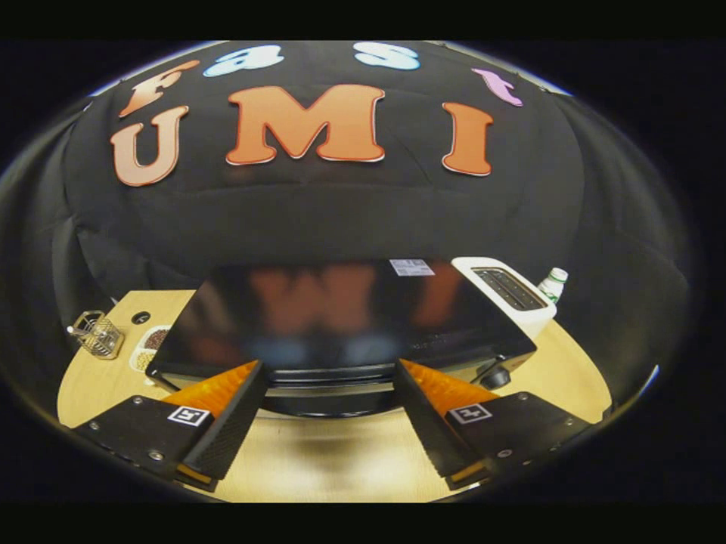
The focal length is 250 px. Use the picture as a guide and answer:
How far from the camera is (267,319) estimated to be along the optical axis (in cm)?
21.5

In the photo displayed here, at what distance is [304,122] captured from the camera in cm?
39.1

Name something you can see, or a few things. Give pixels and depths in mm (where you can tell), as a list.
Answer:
- toaster oven [339,317]: 227 mm
- white cap [559,273]
- small white dish [143,346]: 337 mm
- horizontal bar [328,372]: 166 mm
- light wooden table [324,460]: 220 mm
- round black knob [495,376]: 200 mm

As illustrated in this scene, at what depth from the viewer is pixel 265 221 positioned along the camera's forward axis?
0.51m

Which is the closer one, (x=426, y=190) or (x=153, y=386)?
(x=153, y=386)

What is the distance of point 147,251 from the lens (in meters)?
0.50

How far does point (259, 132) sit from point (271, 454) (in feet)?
2.04

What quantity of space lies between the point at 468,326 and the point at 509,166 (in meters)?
0.60

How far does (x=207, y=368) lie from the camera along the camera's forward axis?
14.9cm

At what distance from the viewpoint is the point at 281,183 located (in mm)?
467

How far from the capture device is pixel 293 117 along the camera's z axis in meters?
0.38

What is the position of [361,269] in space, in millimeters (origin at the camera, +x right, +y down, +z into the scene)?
(-1, -4, 322)

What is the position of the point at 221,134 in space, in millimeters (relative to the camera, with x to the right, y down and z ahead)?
(-280, -338, 379)

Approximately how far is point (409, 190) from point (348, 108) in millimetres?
245

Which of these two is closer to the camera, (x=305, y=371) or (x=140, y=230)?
(x=305, y=371)

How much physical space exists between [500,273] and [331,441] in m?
0.45

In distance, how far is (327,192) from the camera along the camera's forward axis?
19.51 inches
